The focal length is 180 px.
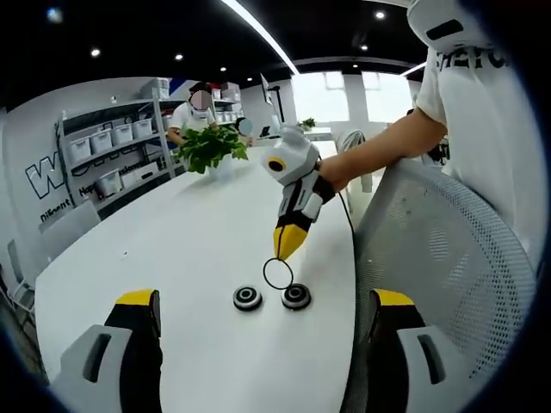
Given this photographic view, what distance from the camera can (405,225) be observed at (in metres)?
0.226

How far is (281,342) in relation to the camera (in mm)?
190

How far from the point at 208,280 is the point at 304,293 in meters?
0.181

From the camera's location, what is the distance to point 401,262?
0.677 feet

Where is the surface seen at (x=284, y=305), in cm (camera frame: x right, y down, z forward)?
(1.7, 13.8, 23.9)

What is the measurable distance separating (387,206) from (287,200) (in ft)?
0.605

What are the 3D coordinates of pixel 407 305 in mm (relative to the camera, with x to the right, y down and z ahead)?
(73, 52, 68)

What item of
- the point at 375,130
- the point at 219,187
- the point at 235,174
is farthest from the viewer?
the point at 375,130

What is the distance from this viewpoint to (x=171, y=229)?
521mm

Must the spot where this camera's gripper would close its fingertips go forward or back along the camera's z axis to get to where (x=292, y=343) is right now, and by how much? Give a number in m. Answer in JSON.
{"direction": "forward", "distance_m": 0.071}

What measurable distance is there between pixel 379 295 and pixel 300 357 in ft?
0.502

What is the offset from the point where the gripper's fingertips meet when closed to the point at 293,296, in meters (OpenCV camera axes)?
(0.025, 0.065, 0.122)

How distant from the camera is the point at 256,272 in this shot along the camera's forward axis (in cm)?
31.9

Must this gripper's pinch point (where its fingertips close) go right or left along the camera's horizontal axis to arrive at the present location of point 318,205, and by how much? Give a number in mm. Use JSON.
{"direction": "right", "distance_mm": 58}

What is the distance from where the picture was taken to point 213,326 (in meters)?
0.221

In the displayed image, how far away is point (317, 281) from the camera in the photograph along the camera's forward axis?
27.7 cm

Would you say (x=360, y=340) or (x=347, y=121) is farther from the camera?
(x=347, y=121)

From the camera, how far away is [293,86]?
4523 millimetres

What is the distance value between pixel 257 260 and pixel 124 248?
47.6 cm

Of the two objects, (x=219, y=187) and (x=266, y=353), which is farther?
(x=219, y=187)

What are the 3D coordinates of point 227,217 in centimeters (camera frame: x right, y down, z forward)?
(-13.6, 2.3, 53.7)

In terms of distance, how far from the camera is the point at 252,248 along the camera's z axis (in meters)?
0.386

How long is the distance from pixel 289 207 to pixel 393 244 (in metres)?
0.179

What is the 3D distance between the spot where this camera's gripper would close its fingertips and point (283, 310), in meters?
0.152

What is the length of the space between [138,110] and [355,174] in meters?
3.071

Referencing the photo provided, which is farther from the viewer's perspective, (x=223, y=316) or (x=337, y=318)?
(x=223, y=316)

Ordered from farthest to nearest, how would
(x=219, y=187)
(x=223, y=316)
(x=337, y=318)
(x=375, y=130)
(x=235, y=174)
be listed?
(x=375, y=130), (x=235, y=174), (x=219, y=187), (x=223, y=316), (x=337, y=318)
